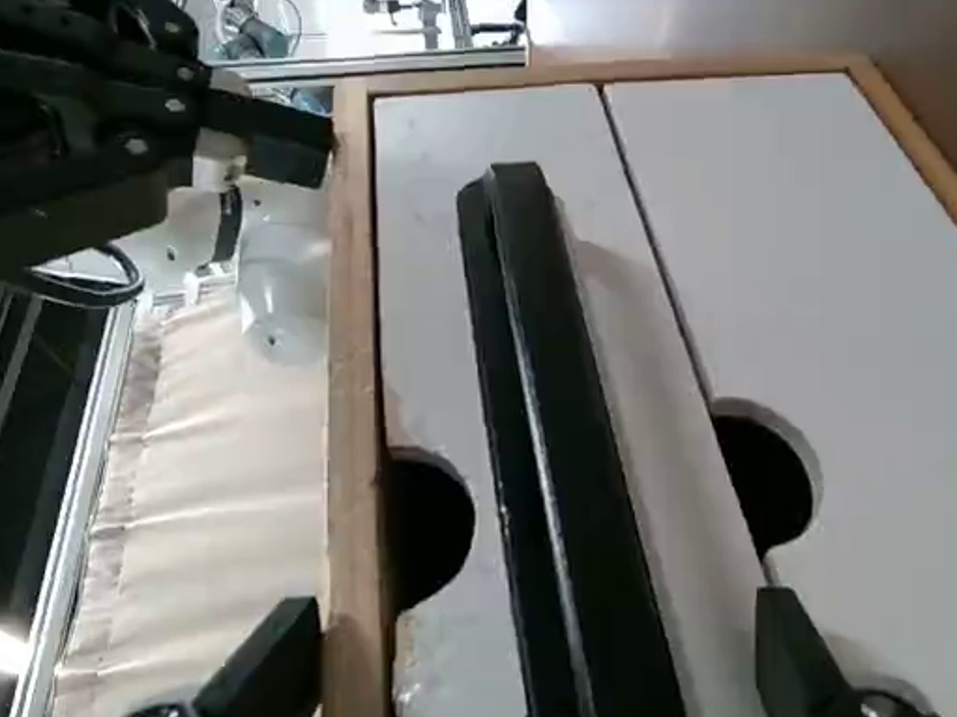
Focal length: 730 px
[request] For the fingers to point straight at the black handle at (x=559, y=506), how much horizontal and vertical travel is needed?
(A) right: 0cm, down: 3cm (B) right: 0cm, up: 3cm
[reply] B
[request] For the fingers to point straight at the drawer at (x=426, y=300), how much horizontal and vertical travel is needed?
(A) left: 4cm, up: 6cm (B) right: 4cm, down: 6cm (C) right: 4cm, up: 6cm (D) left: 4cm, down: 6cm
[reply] A
